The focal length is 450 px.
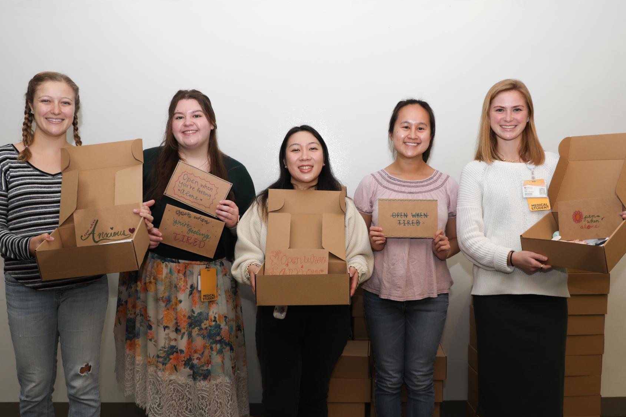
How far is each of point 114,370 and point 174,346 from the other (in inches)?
42.6

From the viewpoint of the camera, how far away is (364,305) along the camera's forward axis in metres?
2.01

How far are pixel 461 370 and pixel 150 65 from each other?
2592 mm

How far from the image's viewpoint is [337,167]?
266 cm

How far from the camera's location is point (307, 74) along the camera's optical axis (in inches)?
103

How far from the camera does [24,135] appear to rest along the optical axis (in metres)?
1.75

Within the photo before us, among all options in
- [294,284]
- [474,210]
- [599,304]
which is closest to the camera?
[294,284]

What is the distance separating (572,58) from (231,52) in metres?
1.99

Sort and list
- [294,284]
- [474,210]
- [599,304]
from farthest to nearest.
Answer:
[599,304], [474,210], [294,284]

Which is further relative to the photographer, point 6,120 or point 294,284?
point 6,120

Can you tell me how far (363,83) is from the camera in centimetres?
261

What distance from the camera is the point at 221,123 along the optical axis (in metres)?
2.63

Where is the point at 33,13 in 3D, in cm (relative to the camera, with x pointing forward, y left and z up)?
(256, 159, 112)

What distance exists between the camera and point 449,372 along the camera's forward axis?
8.86ft

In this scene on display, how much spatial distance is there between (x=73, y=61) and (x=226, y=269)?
161 centimetres

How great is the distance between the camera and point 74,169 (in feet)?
5.64

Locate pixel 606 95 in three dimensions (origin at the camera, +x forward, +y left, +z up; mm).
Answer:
(2631, -1733, 669)

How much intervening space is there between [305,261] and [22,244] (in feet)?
3.36

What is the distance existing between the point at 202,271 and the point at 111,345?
1.26 meters

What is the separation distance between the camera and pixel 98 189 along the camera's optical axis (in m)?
1.72

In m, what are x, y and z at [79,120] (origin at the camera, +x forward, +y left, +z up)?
(2.62, 1.37, 0.52)

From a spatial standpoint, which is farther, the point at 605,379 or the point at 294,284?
the point at 605,379

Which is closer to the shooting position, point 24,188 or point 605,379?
point 24,188
